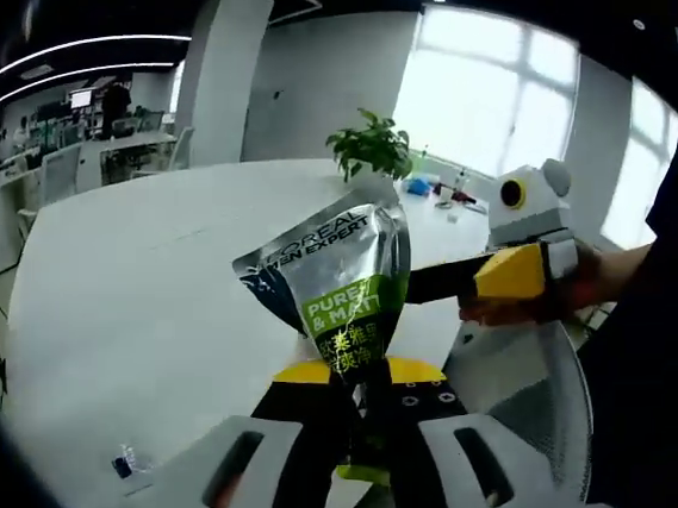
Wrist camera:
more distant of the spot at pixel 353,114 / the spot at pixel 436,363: The spot at pixel 353,114
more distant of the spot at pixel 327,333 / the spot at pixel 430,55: The spot at pixel 430,55
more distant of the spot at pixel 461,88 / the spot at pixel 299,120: The spot at pixel 299,120
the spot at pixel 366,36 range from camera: 6.9 feet
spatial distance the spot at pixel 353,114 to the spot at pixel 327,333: 9.6 feet
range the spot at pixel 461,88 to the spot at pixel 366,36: 4.3 feet
